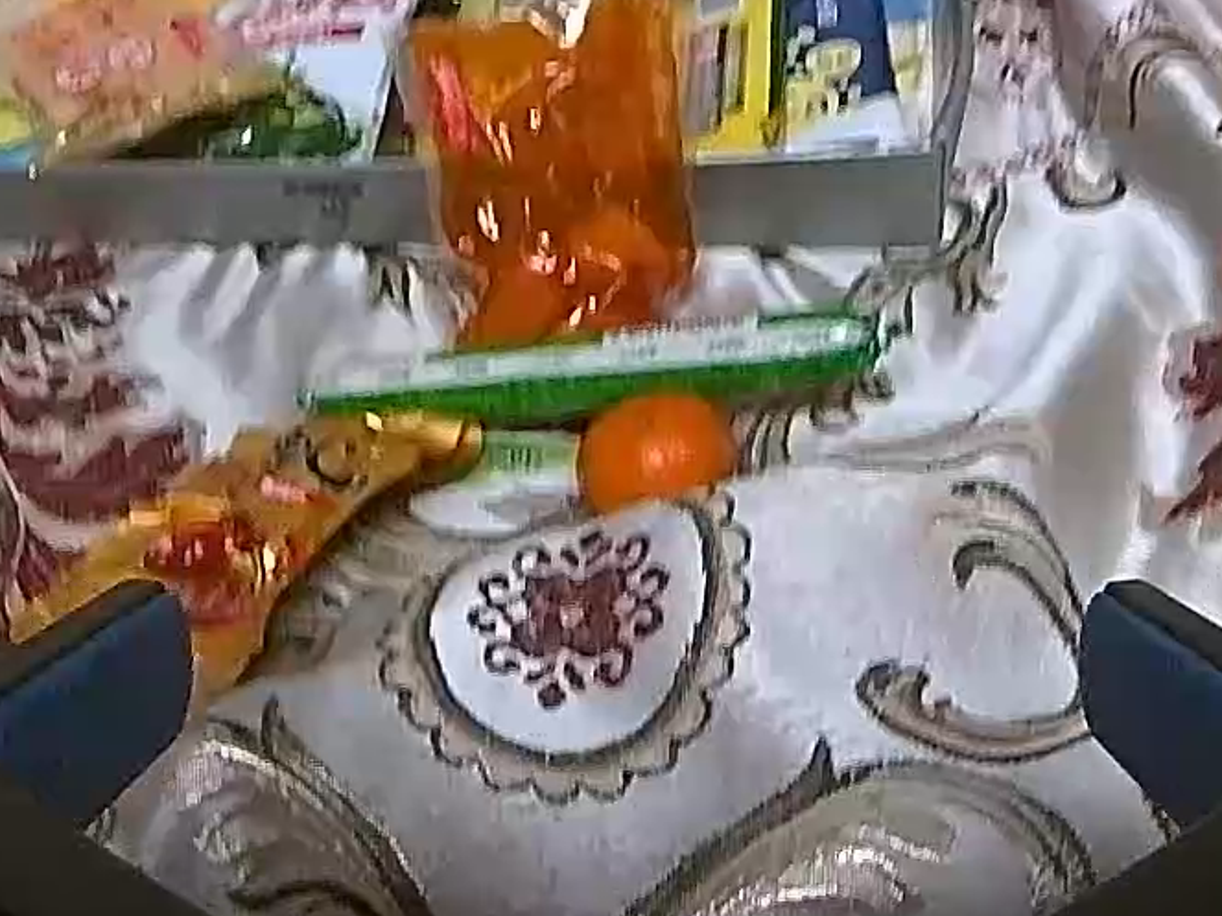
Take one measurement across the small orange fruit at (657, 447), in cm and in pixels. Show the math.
Physical span ≈ 3.5 cm
Endpoints: (576, 465), (733, 431)
Span in the image = √((733 - 576)² + (465 - 431)²) = 161 px
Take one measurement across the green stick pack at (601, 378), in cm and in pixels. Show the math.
Physical span ≈ 13.8 cm
Endpoints: (318, 414), (885, 343)
Span in the image = √((885 - 318)² + (414 - 343)²) = 571 px
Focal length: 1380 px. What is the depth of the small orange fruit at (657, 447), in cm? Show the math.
Depth = focal length · physical span / span in the image = 1380 · 3.5 / 161 = 30.0 cm
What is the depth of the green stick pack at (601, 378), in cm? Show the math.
Depth = focal length · physical span / span in the image = 1380 · 13.8 / 571 = 33.4 cm
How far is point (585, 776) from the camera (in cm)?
20.5
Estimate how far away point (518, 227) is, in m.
0.339
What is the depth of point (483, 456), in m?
0.321
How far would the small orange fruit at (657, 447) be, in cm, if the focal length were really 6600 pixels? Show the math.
Depth = focal length · physical span / span in the image = 6600 · 3.5 / 161 = 143.5 cm
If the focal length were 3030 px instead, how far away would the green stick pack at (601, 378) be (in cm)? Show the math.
Depth = focal length · physical span / span in the image = 3030 · 13.8 / 571 = 73.2 cm
